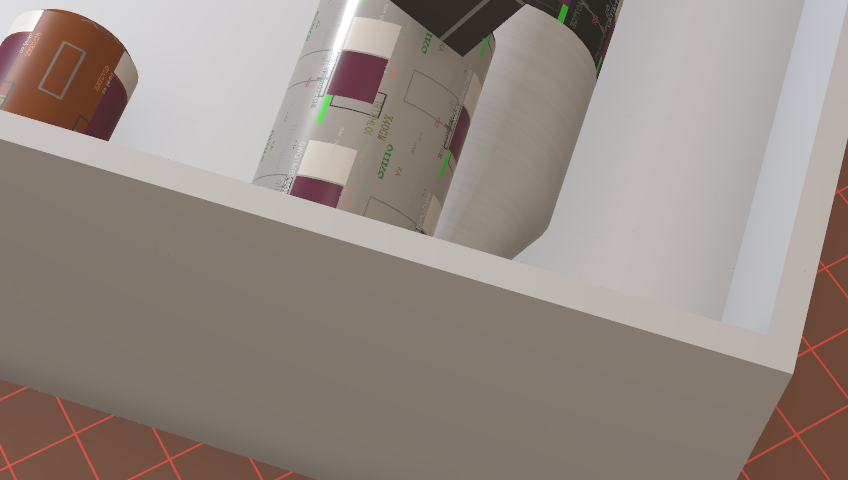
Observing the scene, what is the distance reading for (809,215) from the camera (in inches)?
20.15

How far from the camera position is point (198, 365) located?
2.063ft

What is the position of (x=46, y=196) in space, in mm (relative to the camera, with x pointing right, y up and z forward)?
(-127, 15, 544)

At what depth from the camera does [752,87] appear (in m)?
0.801

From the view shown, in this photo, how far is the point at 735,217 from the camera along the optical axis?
0.763 metres

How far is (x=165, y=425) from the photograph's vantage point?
0.700m

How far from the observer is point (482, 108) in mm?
685

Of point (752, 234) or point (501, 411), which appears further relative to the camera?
point (752, 234)

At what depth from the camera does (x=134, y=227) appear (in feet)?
1.780

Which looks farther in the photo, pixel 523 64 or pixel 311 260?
pixel 523 64

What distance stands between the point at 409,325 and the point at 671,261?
244 millimetres

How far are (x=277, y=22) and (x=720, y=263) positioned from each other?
252 mm

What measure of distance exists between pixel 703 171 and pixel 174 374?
0.926 feet

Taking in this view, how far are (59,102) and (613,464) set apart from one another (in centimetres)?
30.2

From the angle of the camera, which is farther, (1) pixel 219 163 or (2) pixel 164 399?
(1) pixel 219 163

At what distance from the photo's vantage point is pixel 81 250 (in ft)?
1.877

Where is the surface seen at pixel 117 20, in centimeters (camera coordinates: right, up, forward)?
(-15.4, 11.1, 81.1)
